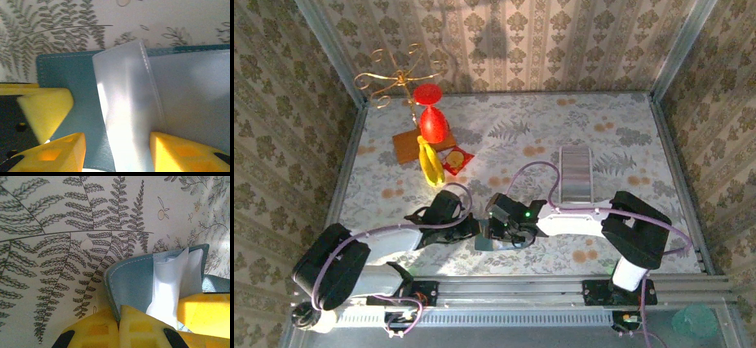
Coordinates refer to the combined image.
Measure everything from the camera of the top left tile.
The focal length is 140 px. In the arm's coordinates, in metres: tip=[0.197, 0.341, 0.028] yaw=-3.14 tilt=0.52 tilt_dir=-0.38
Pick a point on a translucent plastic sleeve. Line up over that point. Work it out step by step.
Translucent plastic sleeve: at (125, 100)
Spot straight below the gripper: (123, 132)
Gap right in the image ≈ 0.002 m
Gap up in the image ≈ 0.025 m
Image right, in the arm's axes = (cos(yaw), sin(yaw)) = (cos(-3.14), sin(-3.14)) = (-1.000, -0.002)
Image up, in the arm's axes = (-sin(yaw), cos(yaw)) = (0.002, -1.000)
Move = gap right * image right + gap up * image up = 0.002 * (-1.000, -0.002) + 0.025 * (0.002, -1.000) = (-0.002, -0.025) m
New position = tip + move = (0.197, 0.341) + (-0.002, -0.025) = (0.195, 0.316) m
Distance to move = sqrt((-0.002)^2 + (-0.025)^2) = 0.025 m
Lined up already (within 0.02 m)? 0.025 >= 0.02, so no
